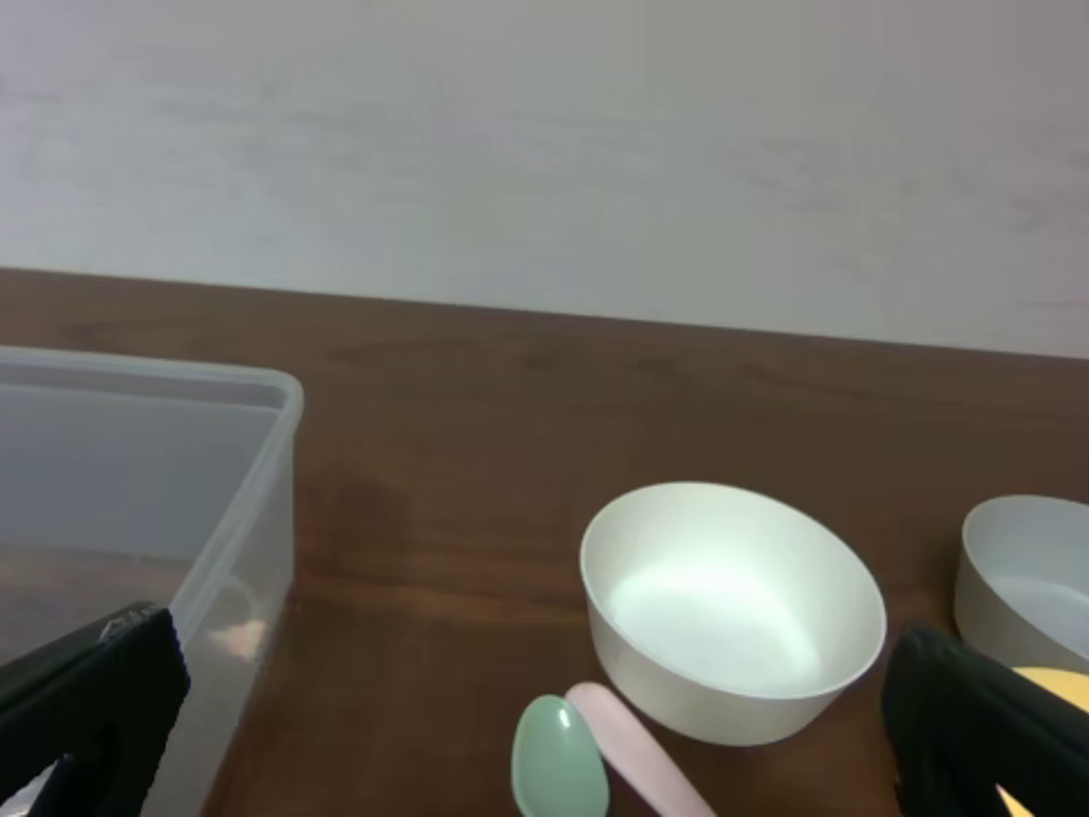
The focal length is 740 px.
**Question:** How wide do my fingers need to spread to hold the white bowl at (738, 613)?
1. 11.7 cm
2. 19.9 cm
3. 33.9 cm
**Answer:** 1

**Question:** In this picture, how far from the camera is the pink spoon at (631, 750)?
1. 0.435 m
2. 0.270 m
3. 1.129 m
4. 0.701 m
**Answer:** 2

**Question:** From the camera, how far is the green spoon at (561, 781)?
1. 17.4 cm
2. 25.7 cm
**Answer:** 2

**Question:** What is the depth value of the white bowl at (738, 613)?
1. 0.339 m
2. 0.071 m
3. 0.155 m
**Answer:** 1

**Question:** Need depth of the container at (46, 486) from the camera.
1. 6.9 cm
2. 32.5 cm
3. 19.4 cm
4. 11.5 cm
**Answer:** 2

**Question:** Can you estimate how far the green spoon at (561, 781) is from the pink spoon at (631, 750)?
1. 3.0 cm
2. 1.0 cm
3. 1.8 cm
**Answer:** 1

